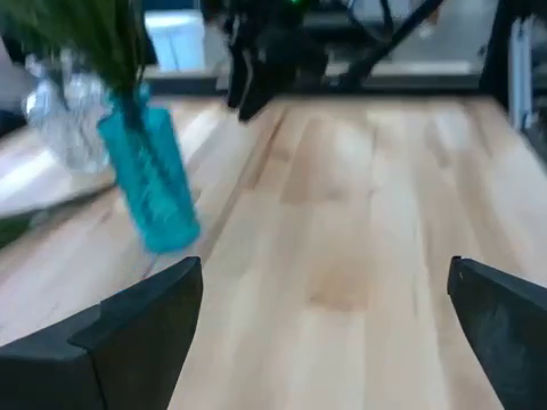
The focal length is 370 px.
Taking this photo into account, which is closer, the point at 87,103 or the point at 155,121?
the point at 155,121

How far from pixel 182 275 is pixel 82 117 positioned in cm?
39.9

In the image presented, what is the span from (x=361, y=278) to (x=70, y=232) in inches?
10.92

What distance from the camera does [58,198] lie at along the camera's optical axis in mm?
418

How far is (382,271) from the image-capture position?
0.926ft

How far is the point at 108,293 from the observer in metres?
0.293

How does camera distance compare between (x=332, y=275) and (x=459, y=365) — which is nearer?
(x=459, y=365)

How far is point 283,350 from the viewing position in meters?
0.236

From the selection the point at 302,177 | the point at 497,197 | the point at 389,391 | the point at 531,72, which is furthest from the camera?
the point at 531,72

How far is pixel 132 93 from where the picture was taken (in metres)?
0.267

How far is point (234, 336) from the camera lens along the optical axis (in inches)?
9.81

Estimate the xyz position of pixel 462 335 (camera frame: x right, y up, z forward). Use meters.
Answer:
(0.122, -0.084, 0.230)

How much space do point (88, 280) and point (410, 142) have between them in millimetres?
377

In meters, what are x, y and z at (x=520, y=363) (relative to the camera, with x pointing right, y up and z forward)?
(0.053, -0.034, 0.075)

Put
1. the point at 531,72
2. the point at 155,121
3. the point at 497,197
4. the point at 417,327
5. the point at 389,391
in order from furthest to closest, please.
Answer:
1. the point at 531,72
2. the point at 497,197
3. the point at 155,121
4. the point at 417,327
5. the point at 389,391

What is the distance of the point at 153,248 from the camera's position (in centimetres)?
32.6

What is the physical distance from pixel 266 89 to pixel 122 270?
21.8 centimetres

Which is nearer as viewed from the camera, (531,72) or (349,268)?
(349,268)

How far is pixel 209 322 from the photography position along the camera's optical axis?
0.854ft

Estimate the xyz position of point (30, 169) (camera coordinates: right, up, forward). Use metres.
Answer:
(-0.308, 0.045, 0.484)

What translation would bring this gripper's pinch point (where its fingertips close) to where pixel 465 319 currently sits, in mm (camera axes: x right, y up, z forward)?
(35, -10, -14)

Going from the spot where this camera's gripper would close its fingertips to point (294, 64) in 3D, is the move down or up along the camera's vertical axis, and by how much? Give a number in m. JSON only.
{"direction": "up", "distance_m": 0.143}

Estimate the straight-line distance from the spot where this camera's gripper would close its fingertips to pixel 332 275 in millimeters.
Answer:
182

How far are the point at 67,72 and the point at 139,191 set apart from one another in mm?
215

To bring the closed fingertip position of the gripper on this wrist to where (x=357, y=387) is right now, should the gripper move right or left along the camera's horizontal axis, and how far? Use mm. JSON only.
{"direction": "right", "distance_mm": 32}

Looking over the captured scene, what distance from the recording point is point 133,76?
10.30 inches

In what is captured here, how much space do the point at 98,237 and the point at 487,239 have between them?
1.141 feet
